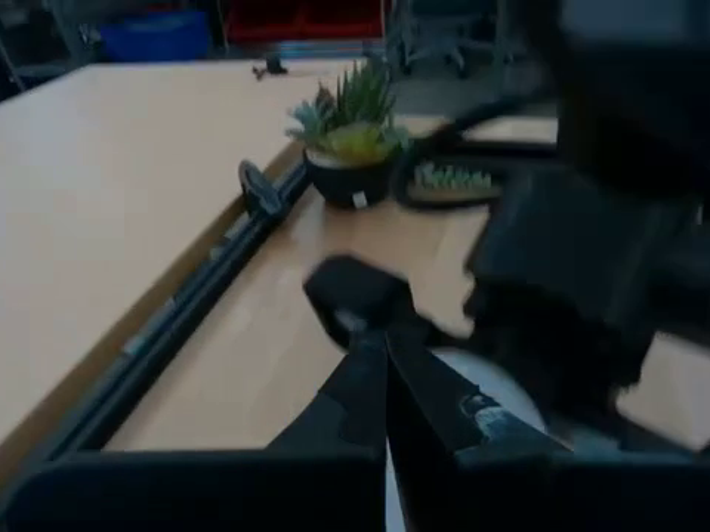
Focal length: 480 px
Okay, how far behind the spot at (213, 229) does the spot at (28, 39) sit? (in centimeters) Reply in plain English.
254.8 centimeters behind.

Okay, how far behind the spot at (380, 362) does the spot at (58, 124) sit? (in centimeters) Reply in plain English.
72.8 centimeters behind.

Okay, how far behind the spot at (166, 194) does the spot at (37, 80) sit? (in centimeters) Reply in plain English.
251.4 centimeters behind.

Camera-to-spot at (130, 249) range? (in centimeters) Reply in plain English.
The spot at (130, 249) sits about 48.1 centimeters away.

